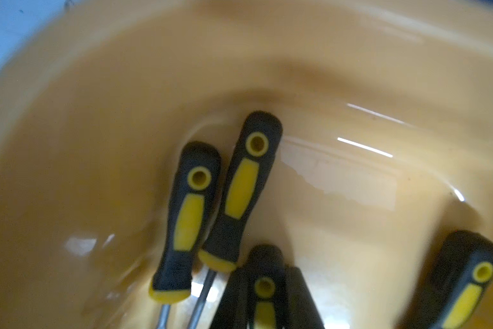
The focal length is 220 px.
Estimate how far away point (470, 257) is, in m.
0.083
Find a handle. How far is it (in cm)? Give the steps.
Location: (190, 208)
Edges: (168, 303), (204, 143)
Apparent size = √((204 − 168)² + (303 − 143)²) = 164 px
True size ≈ 6.6 cm
Depth = focal length × true size / apparent size = 220 × 6.6 / 164 = 8.9 cm
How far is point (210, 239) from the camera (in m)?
0.088
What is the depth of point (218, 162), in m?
0.086
